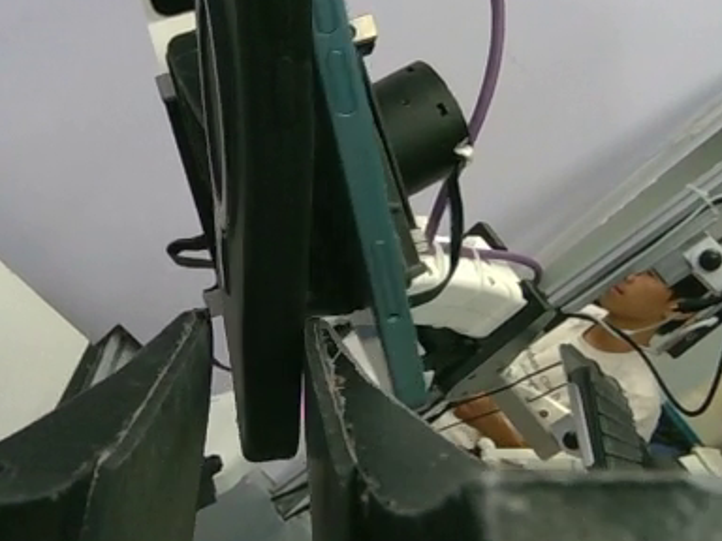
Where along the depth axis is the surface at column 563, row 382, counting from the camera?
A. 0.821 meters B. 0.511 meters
A
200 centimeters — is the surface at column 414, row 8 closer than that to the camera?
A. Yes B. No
A
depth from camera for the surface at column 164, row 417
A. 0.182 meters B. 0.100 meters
B
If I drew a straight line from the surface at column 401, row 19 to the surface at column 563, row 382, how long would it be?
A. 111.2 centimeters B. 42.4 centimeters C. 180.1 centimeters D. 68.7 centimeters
B
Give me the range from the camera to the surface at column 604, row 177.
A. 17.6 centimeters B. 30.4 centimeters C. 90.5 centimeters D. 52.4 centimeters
C
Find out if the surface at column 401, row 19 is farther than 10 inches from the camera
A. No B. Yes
B
